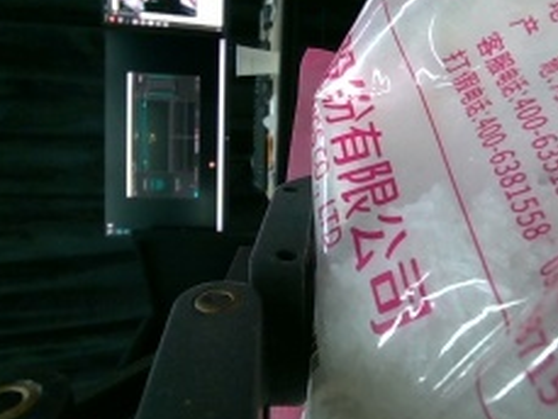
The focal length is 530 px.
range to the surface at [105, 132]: 163.2 centimeters
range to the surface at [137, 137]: 161.8 centimeters
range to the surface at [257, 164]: 146.9 centimeters
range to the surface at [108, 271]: 198.4 centimeters
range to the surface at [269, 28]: 128.3 centimeters
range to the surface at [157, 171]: 162.9 centimeters
